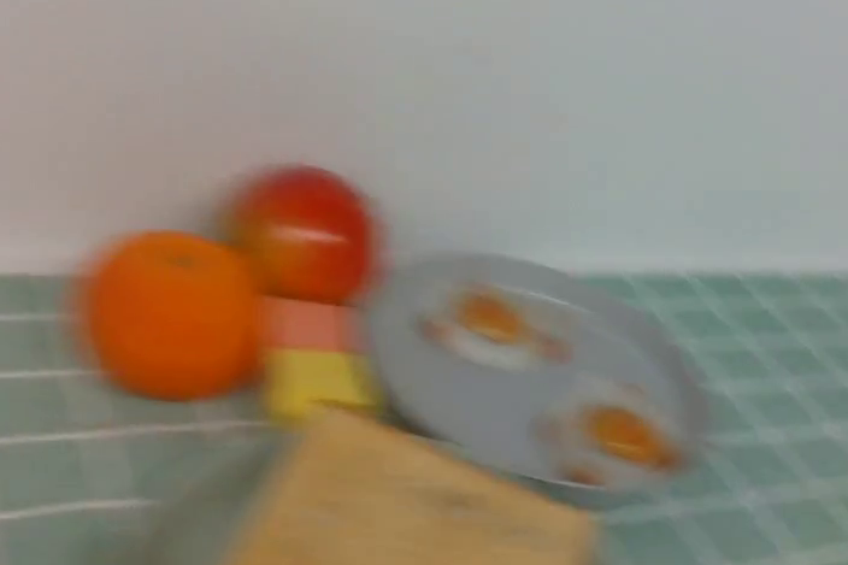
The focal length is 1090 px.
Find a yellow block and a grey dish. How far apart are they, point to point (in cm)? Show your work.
Yellow block: at (313, 377), depth ≈ 45.2 cm
Grey dish: at (496, 398), depth ≈ 52.0 cm
Gap across the image ≈ 7.4 cm
Depth gap = 52.0 - 45.2 = 6.8 cm
Straight-line distance = sqrt(gap across the image^2 + depth gap^2) = sqrt(7.4^2 + 6.8^2) = 10.0 cm
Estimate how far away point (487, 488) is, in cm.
39.5
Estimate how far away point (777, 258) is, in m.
0.774
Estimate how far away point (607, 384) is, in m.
0.560
